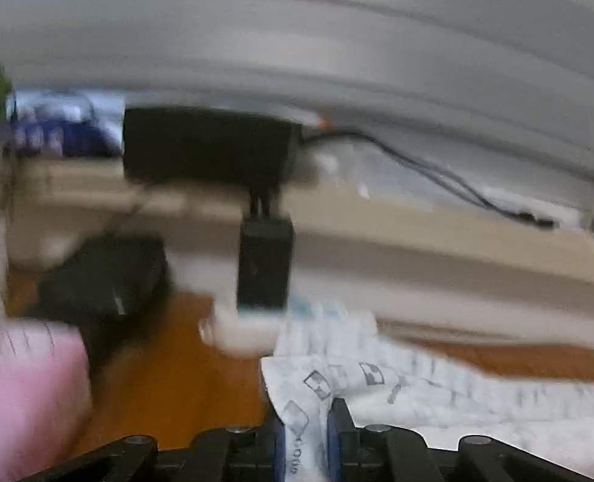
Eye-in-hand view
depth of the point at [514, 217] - 40 cm
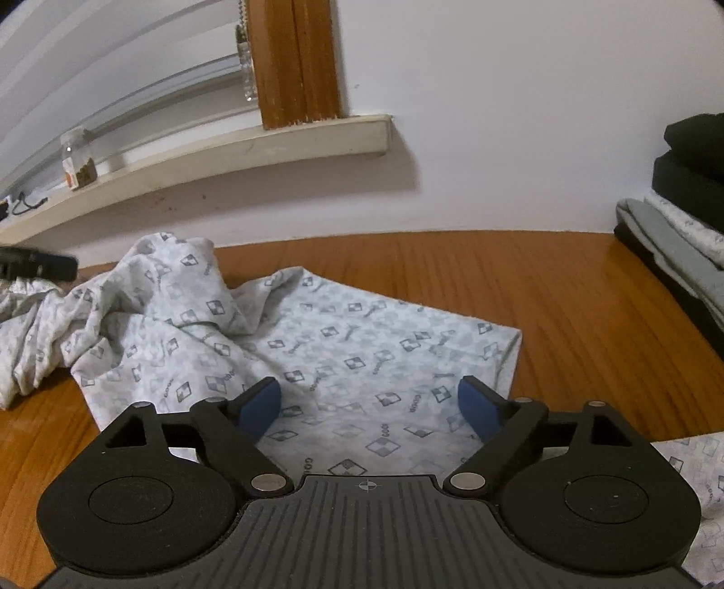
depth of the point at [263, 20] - 21 cm
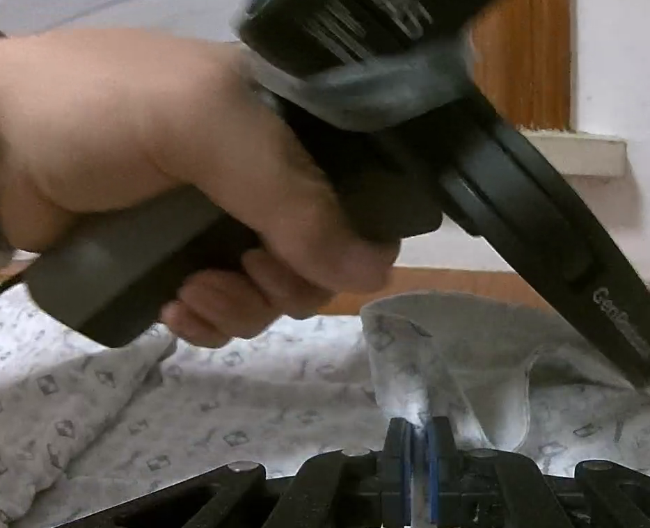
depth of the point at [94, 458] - 21 cm
